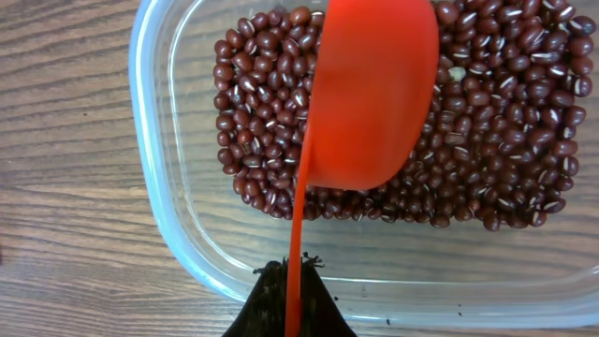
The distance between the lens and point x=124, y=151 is 18.0 cm.
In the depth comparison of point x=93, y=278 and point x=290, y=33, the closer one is point x=290, y=33.
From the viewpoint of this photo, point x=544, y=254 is 15.5 cm away.
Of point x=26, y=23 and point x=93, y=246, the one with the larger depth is point x=93, y=246.
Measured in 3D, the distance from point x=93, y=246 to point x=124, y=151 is 7.3 cm.
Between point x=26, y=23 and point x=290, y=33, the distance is 16.3 cm.
